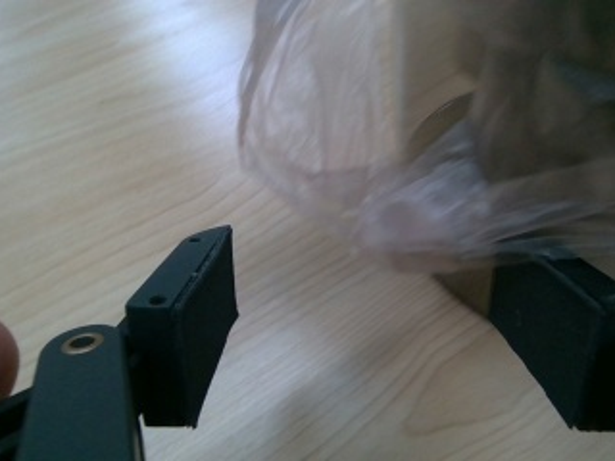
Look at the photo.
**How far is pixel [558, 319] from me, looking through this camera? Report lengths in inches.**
2.9in

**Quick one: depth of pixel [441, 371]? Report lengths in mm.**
136mm

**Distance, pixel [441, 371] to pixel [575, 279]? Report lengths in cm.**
7.4cm

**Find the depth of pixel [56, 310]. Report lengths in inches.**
6.6in

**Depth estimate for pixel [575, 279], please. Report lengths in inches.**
2.9in

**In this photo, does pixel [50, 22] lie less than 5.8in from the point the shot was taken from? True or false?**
False

